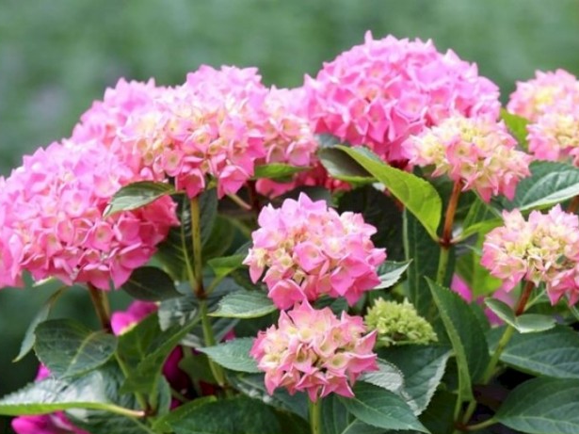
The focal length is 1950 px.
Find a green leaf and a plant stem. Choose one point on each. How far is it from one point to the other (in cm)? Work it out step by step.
Green leaf: pixel (61, 396), depth: about 151.4 cm
Plant stem: pixel (447, 233), depth: about 147.3 cm
Offset in the image plane: about 32.1 cm
Depth offset = 151.4 - 147.3 = 4.1 cm
Distance = sqrt(offset in the image plane^2 + depth offset^2) = sqrt(32.1^2 + 4.1^2) = 32.4 cm
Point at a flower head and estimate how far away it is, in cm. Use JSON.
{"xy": [66, 221], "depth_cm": 141.4}
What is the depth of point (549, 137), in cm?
155.6
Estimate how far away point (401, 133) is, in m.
1.492
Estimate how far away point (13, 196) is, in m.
1.451
